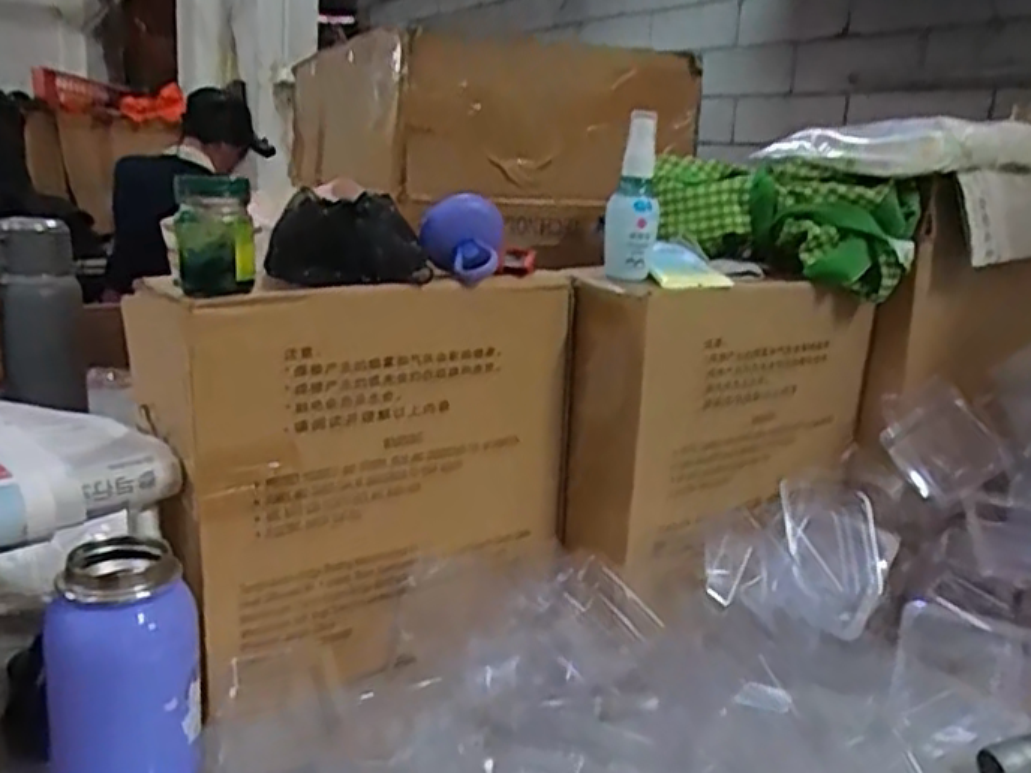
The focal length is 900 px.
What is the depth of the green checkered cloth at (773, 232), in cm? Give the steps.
Opposite edges: (654, 192), (914, 237)
Physical span ≈ 21.8 cm
Apparent span = √((914 − 654)² + (237 − 192)²) = 264 px
Distance from the camera = focal length × physical span / apparent span = 900 × 21.8 / 264 = 74.3 cm
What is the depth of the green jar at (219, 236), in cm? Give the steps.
Opposite edges: (212, 176), (217, 297)
Physical span ≈ 6.8 cm
Apparent span = √((217 − 212)² + (297 − 176)²) = 121 px
Distance from the camera = focal length × physical span / apparent span = 900 × 6.8 / 121 = 50.6 cm
